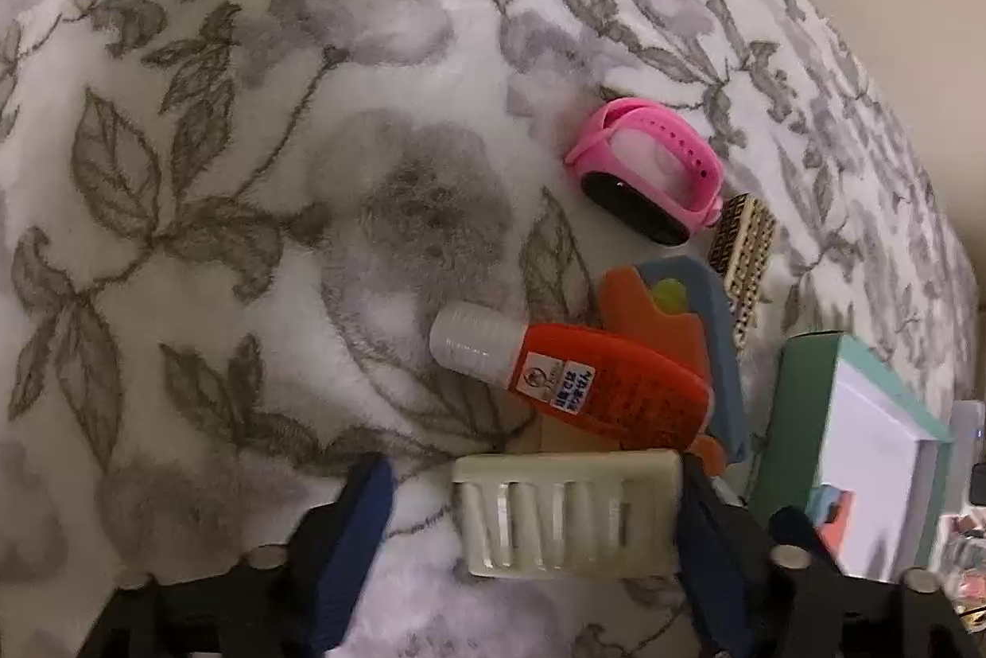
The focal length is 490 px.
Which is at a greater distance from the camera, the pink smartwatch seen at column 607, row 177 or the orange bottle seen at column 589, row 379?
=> That's the pink smartwatch.
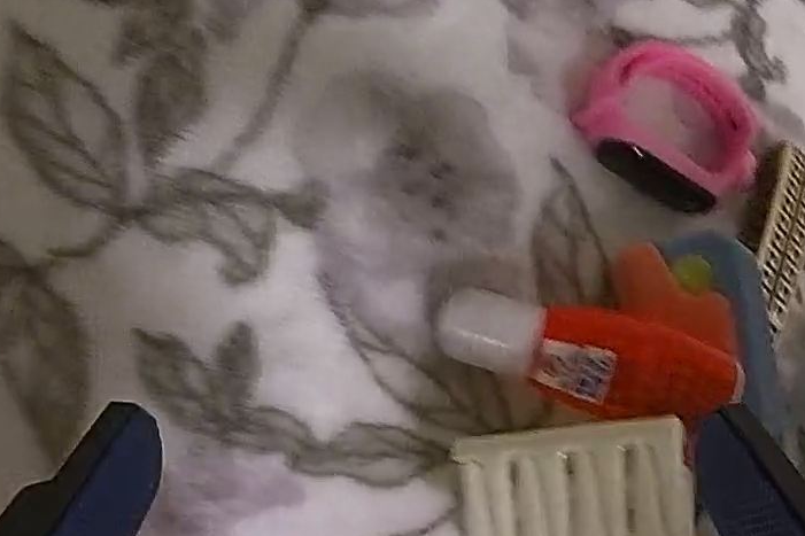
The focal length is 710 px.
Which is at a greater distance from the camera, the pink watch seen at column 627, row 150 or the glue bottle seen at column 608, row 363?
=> That's the pink watch.
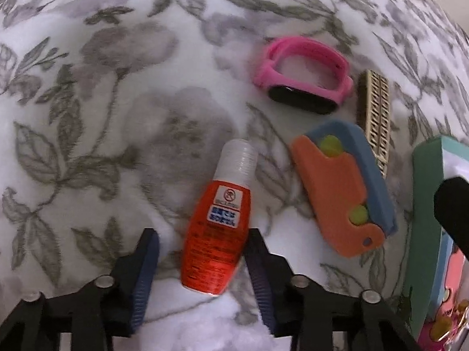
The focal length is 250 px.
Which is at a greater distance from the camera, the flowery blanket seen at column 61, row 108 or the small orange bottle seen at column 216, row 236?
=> That's the flowery blanket.
